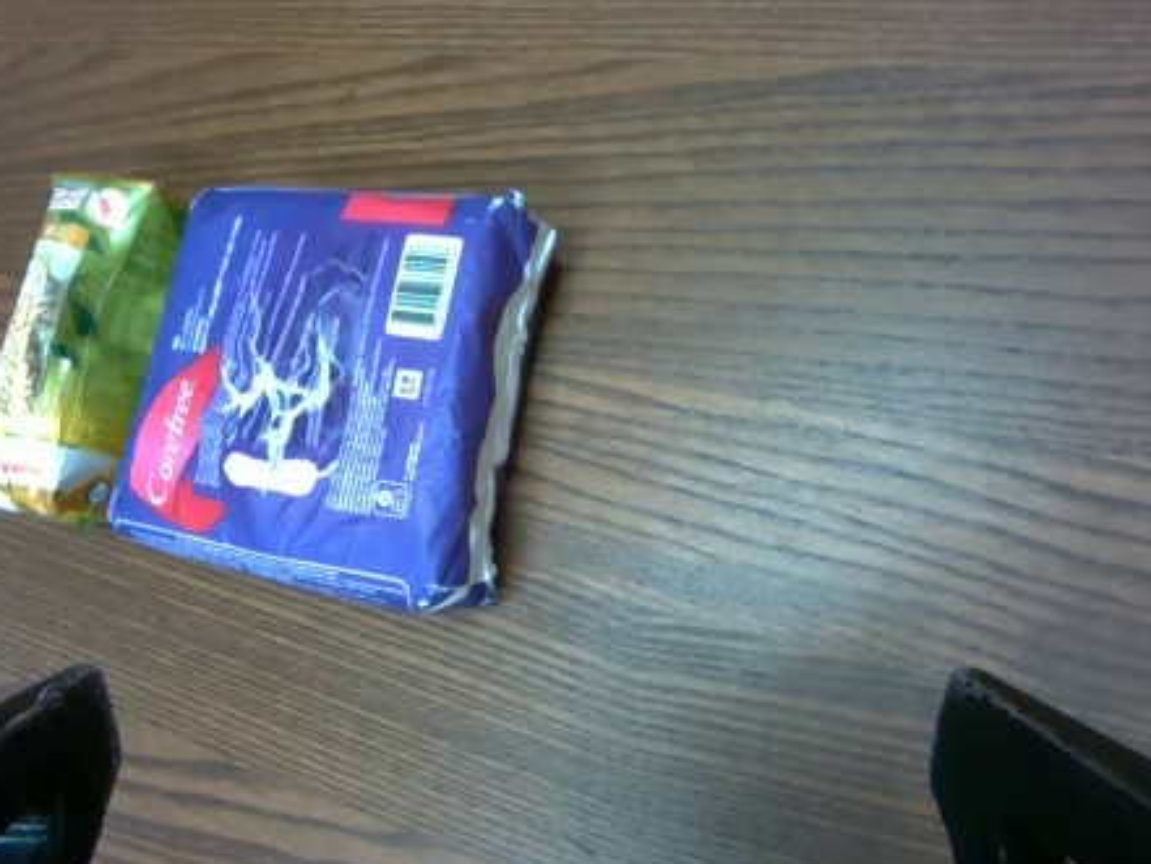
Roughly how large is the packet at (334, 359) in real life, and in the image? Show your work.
Real span ≈ 12.4 cm
Endpoints: (297, 582), (362, 194)
Span in the image = √((362 - 297)² + (582 - 194)²) = 393 px
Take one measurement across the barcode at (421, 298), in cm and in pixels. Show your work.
Real span ≈ 3.2 cm
Endpoints: (413, 337), (434, 237)
Span in the image = √((434 - 413)² + (337 - 237)²) = 102 px
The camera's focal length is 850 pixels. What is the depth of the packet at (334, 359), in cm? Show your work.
Depth = focal length × real span / span in the image = 850 × 12.4 / 393 = 26.8 cm
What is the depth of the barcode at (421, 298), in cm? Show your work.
Depth = focal length × real span / span in the image = 850 × 3.2 / 102 = 26.7 cm
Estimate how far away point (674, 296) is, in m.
0.291
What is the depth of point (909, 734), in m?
0.241
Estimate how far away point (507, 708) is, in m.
0.278
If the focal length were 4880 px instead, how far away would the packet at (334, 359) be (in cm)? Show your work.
Depth = focal length × real span / span in the image = 4880 × 12.4 / 393 = 154.0 cm
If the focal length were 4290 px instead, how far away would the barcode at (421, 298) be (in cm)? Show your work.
Depth = focal length × real span / span in the image = 4290 × 3.2 / 102 = 134.6 cm
